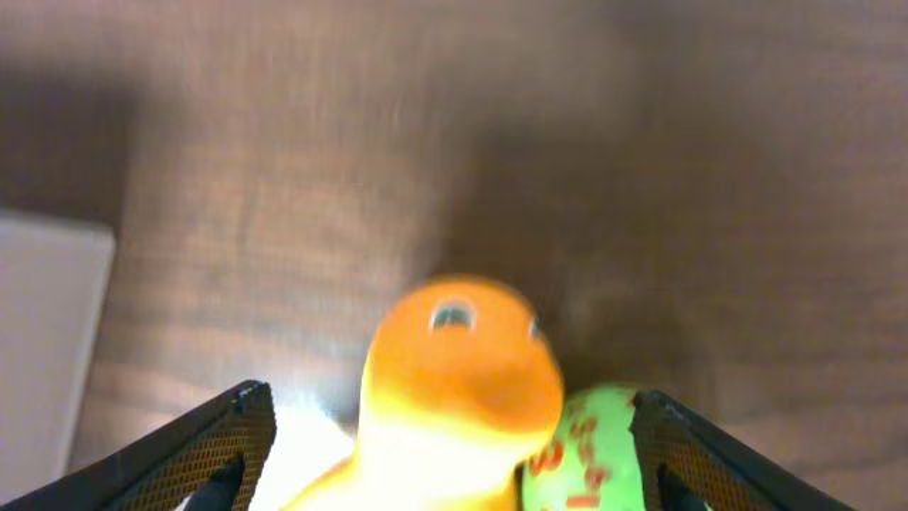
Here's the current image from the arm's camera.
(1) Treated as a south-up map, would the yellow duck lie to the south of the green numbered ball?
Solution: yes
(2) Rotating the picture 90 degrees counterclockwise, which would sit farther left, the green numbered ball or the yellow duck?
Solution: the yellow duck
